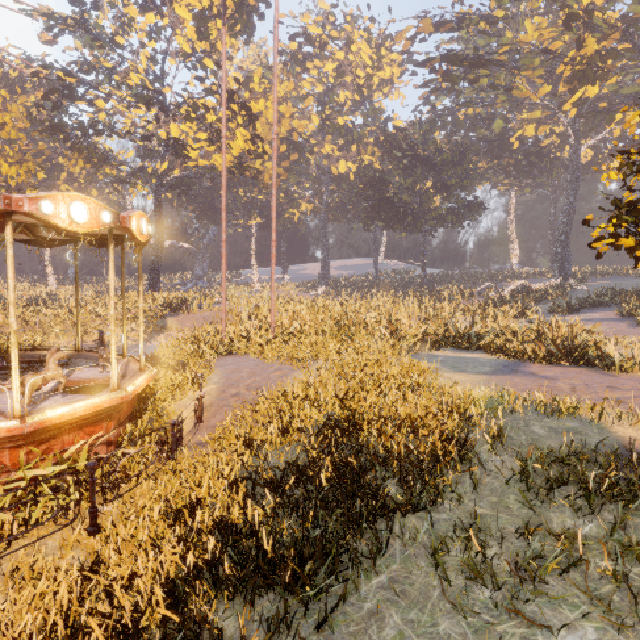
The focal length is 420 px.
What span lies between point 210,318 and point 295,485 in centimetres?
2327

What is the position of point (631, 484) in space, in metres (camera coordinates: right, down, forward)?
(3.73, 1.97, 5.13)

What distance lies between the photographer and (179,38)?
114 ft

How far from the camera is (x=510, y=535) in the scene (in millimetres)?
4862

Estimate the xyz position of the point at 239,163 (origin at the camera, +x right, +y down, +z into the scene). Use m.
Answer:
(-7.12, -13.82, 36.90)

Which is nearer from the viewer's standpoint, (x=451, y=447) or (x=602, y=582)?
(x=602, y=582)

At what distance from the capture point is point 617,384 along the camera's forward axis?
10664mm

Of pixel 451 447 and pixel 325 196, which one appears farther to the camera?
pixel 325 196

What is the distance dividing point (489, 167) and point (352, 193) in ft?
59.5

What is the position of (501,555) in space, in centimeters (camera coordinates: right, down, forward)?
(184, 240, 434)

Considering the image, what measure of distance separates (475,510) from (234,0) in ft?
143

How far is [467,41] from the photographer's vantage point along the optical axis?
60419 mm

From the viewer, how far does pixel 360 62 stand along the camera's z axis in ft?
165

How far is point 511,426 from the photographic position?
747cm

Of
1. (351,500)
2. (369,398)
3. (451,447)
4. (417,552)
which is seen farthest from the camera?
(369,398)

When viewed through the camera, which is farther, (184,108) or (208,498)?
(184,108)

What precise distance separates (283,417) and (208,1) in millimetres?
38403

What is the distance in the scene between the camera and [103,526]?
21.3ft

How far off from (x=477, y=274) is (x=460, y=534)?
56065mm

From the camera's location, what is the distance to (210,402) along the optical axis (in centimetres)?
1102

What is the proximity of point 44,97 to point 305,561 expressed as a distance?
37362 mm

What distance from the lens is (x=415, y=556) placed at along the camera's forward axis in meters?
4.83

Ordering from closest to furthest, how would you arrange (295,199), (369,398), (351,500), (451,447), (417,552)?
(417,552)
(351,500)
(451,447)
(369,398)
(295,199)
